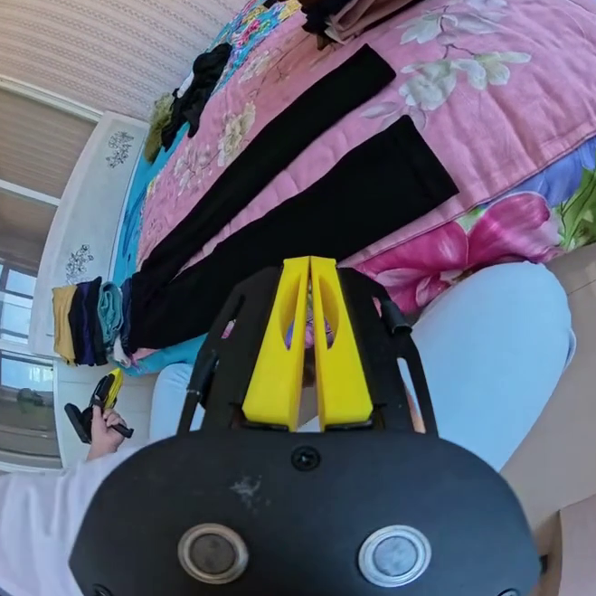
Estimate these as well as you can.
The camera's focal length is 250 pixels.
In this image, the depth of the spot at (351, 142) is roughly 302 mm.
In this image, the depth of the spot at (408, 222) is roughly 258 mm.
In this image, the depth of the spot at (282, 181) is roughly 399 mm.
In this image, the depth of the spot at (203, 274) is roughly 520 mm.
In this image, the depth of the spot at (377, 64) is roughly 269 mm.
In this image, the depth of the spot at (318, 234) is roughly 330 mm.
